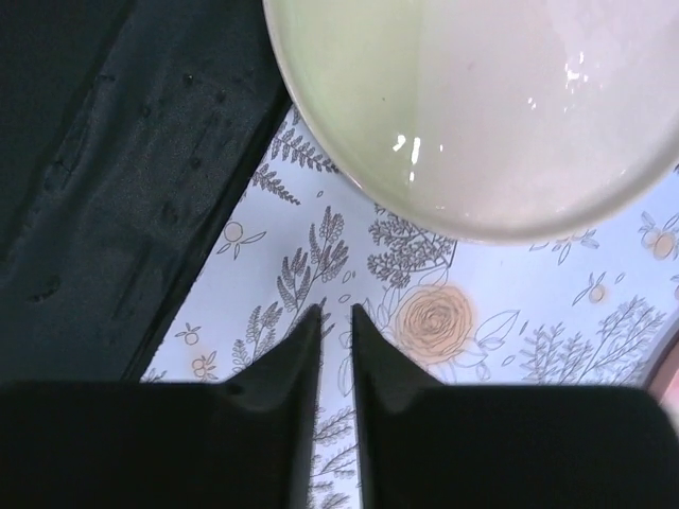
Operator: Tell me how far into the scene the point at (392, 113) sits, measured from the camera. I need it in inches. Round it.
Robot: 7 inches
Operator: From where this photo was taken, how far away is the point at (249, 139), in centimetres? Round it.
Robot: 17 centimetres
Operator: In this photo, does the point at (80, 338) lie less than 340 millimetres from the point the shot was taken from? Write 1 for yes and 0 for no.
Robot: 1
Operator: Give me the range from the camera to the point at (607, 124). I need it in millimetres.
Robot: 195 millimetres
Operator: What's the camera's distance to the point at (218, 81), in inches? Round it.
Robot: 7 inches
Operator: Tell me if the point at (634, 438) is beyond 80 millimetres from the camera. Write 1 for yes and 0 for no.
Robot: 0
